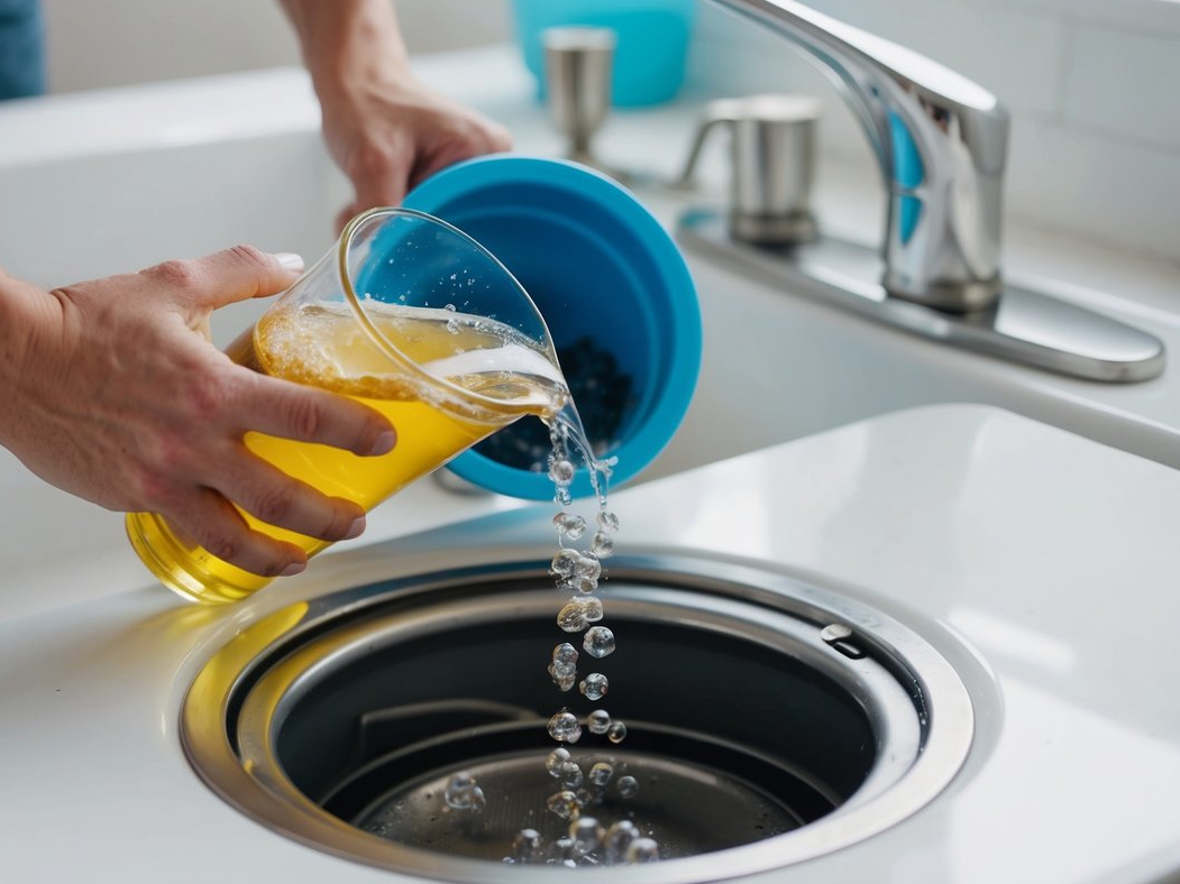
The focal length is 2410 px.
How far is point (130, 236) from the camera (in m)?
1.362
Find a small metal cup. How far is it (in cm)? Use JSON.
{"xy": [766, 165], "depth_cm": 129.2}
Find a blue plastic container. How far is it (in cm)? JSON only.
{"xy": [584, 291], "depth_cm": 109.3}
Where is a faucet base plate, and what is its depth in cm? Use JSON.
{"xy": [979, 332], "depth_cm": 115.2}
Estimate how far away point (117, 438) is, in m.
0.878
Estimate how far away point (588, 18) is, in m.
1.581
